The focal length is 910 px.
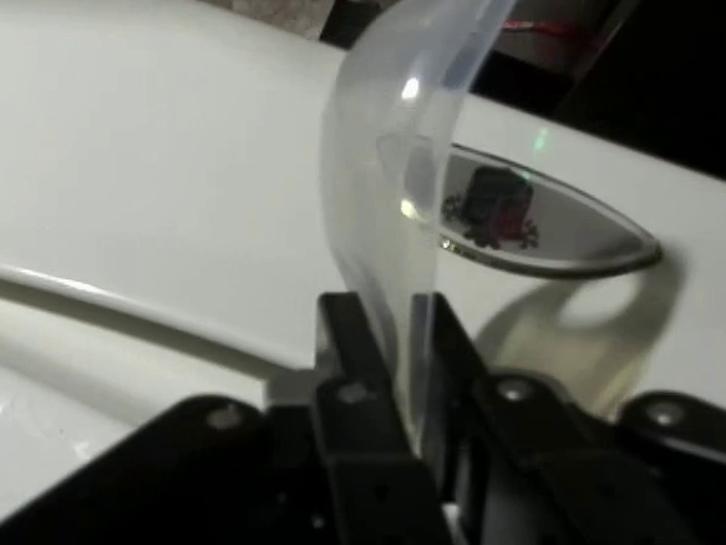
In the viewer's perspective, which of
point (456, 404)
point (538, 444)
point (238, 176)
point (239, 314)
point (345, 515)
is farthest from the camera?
point (238, 176)

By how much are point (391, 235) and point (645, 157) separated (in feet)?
0.506

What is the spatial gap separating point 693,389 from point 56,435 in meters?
0.167

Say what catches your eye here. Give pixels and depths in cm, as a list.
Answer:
- handle (397, 116): 16.9 cm

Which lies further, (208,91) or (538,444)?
(208,91)

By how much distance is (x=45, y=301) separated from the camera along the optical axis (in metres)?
0.258

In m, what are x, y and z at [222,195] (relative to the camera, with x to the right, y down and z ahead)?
(-0.042, -0.023, 0.266)

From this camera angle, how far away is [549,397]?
0.134 m

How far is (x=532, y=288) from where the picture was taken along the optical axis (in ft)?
0.873

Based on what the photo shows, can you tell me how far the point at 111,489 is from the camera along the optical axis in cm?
10.3

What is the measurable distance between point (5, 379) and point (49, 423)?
0.057 ft

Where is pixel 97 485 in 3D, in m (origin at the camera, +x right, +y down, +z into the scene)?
(-0.031, 0.025, 0.104)

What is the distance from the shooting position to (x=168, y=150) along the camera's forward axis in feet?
0.890

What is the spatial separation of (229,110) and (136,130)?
3.0 cm

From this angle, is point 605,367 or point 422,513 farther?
point 605,367

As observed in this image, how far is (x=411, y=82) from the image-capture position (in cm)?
16.9

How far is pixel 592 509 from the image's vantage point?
0.100 m

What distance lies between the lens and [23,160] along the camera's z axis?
10.33 inches
